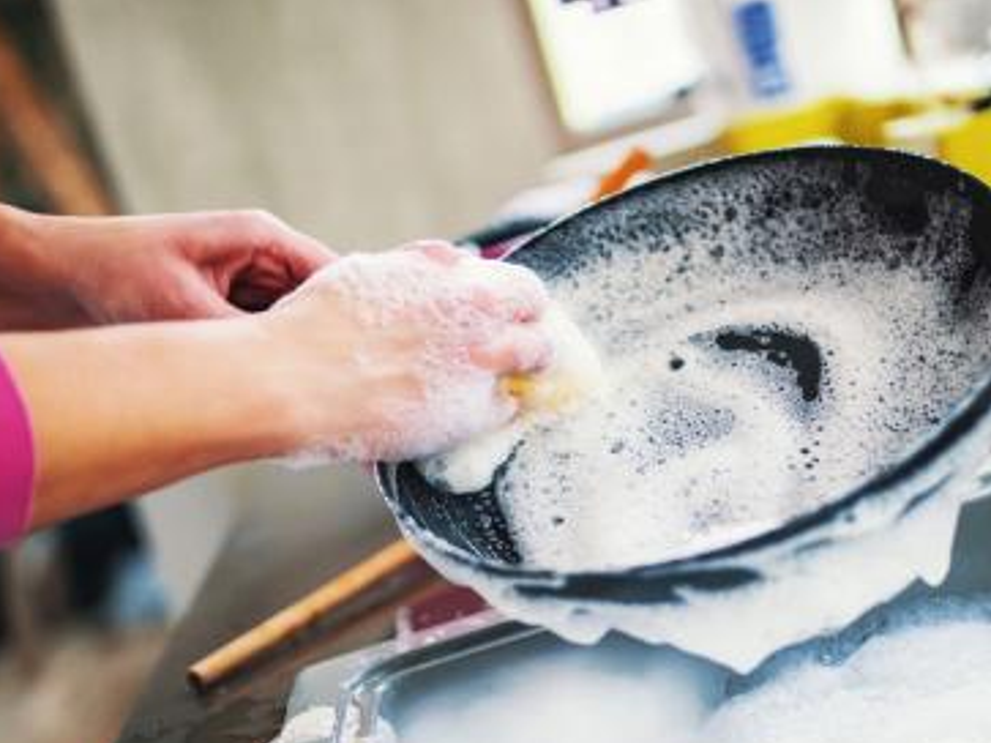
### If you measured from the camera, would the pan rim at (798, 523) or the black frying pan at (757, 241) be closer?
the pan rim

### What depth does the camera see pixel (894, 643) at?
110.7 cm

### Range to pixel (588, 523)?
98.5 cm

